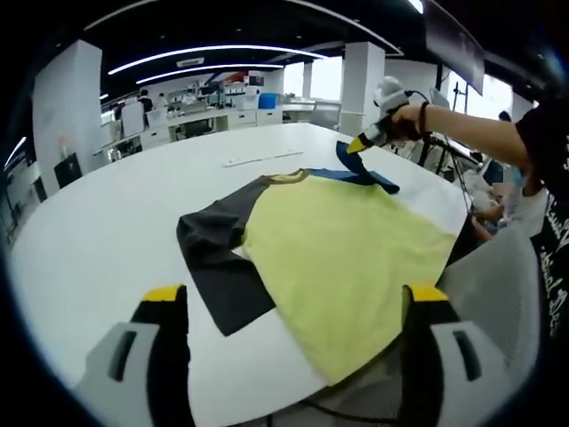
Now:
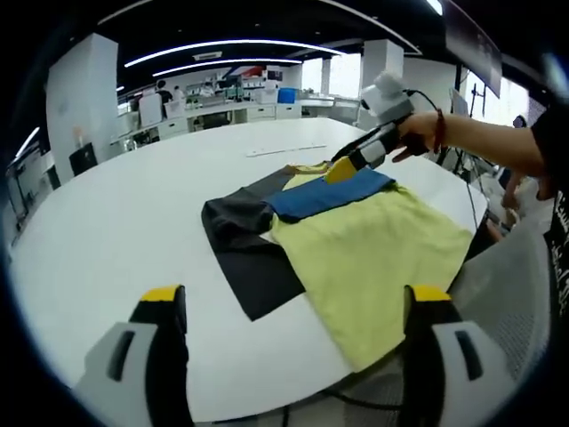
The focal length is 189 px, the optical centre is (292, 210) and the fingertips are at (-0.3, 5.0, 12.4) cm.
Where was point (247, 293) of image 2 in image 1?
[220, 310]
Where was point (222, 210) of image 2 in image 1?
[196, 226]
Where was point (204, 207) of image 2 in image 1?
[178, 223]
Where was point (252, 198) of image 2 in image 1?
[225, 212]
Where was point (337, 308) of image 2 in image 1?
[308, 322]
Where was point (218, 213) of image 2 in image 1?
[191, 230]
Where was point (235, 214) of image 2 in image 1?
[208, 230]
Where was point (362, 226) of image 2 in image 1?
[335, 234]
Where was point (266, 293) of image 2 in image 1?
[238, 309]
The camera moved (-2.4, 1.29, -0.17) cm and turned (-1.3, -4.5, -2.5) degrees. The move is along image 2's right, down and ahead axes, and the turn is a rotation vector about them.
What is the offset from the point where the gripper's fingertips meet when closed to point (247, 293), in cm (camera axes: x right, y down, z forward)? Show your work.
Match in image 1: (220, 310)
Lens distortion: too large to triangulate
Estimated depth ≈ 20.7 cm
Right of the camera ≈ -5.5 cm
Down from the camera ≈ 10.0 cm
Offset = (right, down, depth) - fingertips = (-5.5, 10.0, 20.7) - (-0.3, 5.0, 12.4) = (-5.2, 5.0, 8.3) cm
Between the fingers? no
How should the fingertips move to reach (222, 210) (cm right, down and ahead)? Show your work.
Match in image 1: (196, 226)
Lens distortion: small
Corrected for the turn = (196, 226) rotated by (1.3, 4.5, 2.5) degrees = (214, 217)
Shift in x = 214 - 222 = -8 px, too small to triangulate
Estimated depth ≈ 31.3 cm
Right of the camera ≈ -12.2 cm
Down from the camera ≈ 0.0 cm
Offset = (right, down, depth) - fingertips = (-12.2, 0.0, 31.3) - (-0.3, 5.0, 12.4) = (-11.9, -5.0, 18.9) cm
Between the fingers? no
